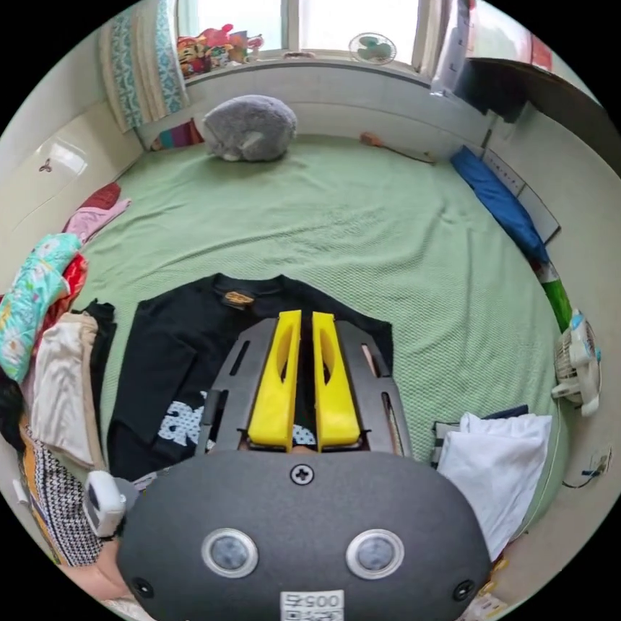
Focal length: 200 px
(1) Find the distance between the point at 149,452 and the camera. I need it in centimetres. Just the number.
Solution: 25.5
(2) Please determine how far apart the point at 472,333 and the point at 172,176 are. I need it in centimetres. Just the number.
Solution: 131.9
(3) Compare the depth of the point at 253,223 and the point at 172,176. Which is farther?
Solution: point at 172,176
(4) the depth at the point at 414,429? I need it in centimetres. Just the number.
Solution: 28.4
